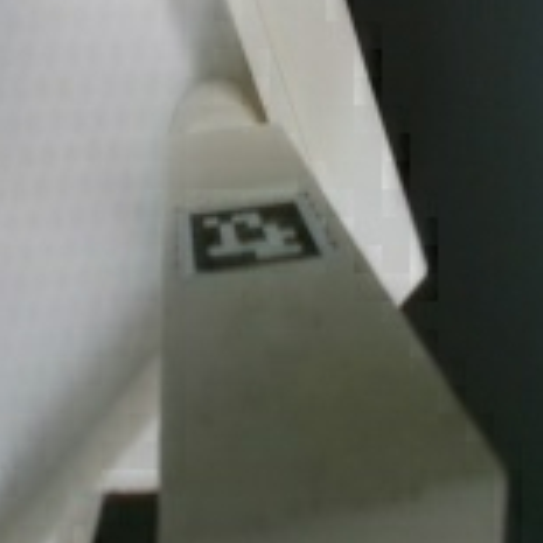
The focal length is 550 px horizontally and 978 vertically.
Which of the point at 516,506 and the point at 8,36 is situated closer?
the point at 8,36

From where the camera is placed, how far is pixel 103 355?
189mm

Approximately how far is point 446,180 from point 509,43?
0.108 feet

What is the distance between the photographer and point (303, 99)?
6.10 inches

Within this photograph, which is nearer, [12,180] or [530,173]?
[12,180]

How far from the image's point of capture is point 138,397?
184 mm

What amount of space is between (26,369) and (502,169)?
171mm

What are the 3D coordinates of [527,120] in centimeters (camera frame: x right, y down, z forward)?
(9.1, -3.0, 20.1)

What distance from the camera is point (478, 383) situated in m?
0.219

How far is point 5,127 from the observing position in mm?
168

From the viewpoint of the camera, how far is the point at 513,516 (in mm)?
235

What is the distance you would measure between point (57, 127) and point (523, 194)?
163mm

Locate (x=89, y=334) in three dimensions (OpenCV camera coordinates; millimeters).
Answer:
(-62, 12, 186)

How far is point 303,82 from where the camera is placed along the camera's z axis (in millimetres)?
154

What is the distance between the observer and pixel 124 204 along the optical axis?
17.9cm

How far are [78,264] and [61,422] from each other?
3.4 cm

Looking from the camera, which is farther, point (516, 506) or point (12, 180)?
point (516, 506)

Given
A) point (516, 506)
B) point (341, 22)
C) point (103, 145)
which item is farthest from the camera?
point (516, 506)

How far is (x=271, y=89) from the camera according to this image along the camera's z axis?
15.3 centimetres

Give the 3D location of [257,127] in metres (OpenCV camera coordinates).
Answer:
(-0.004, -0.023, 0.156)

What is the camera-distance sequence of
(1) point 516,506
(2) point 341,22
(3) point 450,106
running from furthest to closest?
(1) point 516,506 → (3) point 450,106 → (2) point 341,22

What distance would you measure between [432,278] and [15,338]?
5.78 inches
